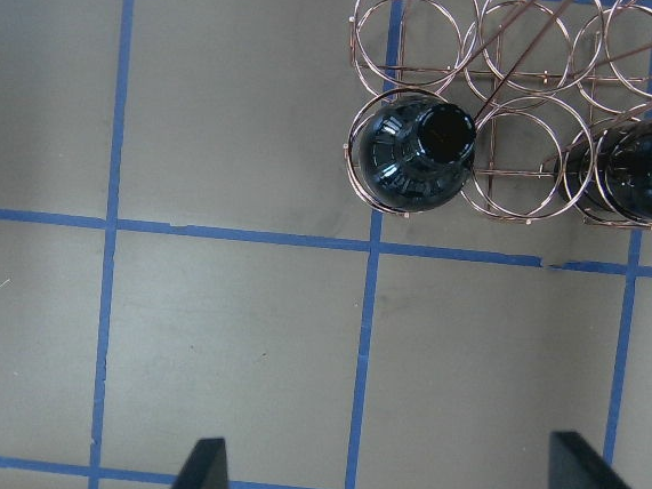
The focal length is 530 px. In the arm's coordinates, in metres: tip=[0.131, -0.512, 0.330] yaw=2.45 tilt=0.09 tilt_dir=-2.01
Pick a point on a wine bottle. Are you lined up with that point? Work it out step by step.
Wine bottle: at (417, 143)
Spot straight below the gripper: (368, 314)
Error right in the image ≈ 0.019 m
Error up in the image ≈ 0.106 m
Image right, in the arm's axes = (cos(yaw), sin(yaw)) = (cos(2.45), sin(2.45)) = (-0.770, 0.638)
Image up, in the arm's axes = (-sin(yaw), cos(yaw)) = (-0.638, -0.770)
Move = error right × image right + error up × image up = 0.019 × (-0.770, 0.638) + 0.106 × (-0.638, -0.770) = (-0.082, -0.069) m
Goal = tip + move = (0.131, -0.512) + (-0.082, -0.069) = (0.049, -0.581) m
Length of the move = √((-0.082)² + (-0.069)²) = 0.107 m
Lined up (within 0.02 m)? 0.107 ≥ 0.02, so no
